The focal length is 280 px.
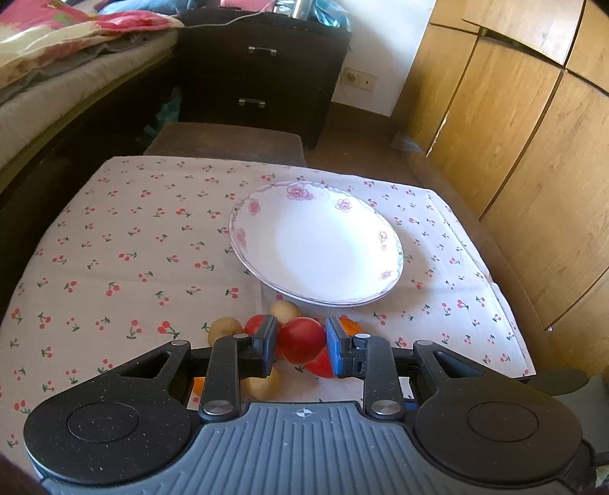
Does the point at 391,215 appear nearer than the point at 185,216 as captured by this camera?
No

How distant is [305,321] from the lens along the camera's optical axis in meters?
0.145

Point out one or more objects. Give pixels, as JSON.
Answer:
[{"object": "plate", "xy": [243, 243]}]

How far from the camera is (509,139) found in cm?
63.3

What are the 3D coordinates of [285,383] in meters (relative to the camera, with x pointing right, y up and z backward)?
(-0.014, -0.095, -0.206)

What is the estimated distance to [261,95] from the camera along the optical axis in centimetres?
83.9

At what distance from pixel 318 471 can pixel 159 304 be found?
8.60 inches

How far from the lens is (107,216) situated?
0.884 feet

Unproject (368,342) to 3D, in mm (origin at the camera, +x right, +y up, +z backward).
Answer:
(24, -31, -102)

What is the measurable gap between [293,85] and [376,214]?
0.728 meters

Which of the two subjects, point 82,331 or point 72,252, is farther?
point 72,252

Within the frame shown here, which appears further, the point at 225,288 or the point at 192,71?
the point at 192,71

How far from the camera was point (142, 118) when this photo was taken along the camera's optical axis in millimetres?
557

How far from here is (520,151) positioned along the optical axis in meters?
0.601

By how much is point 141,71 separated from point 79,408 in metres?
0.725

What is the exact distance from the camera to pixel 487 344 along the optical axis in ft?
0.899

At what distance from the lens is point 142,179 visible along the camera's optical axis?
0.332m

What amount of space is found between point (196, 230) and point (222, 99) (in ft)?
2.444
